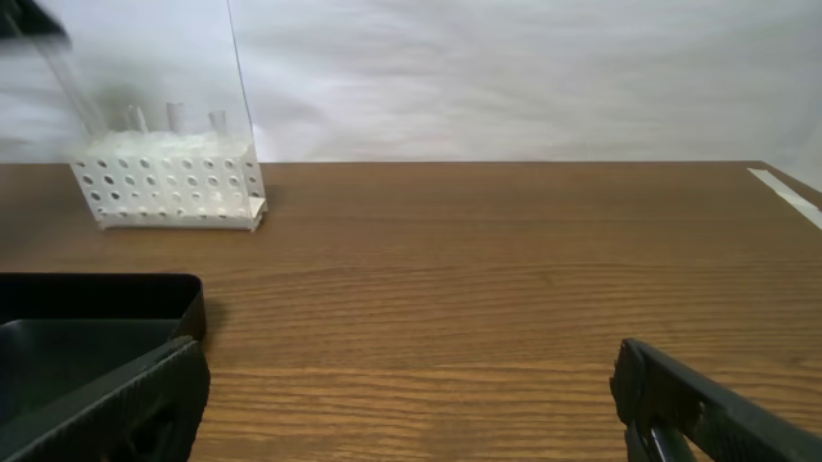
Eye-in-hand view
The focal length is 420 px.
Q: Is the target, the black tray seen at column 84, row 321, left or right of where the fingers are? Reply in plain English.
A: left
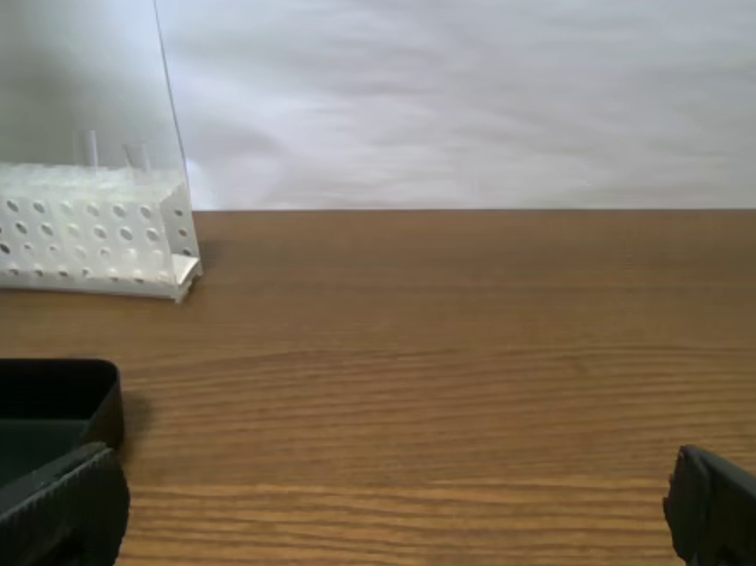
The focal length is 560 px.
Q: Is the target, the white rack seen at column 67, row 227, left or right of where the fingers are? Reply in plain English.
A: left
